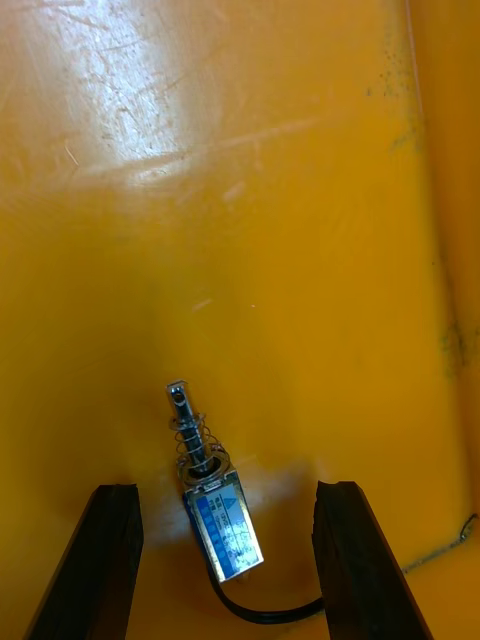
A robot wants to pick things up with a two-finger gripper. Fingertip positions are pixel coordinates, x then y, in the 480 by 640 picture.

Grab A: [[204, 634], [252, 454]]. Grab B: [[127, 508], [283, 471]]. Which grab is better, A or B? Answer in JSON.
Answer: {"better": "B", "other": "slips"}

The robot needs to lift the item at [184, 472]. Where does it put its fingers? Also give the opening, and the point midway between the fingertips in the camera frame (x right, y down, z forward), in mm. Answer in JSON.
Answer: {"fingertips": [[155, 576], [285, 486]], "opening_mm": 44, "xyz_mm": [-2, 63, 112]}

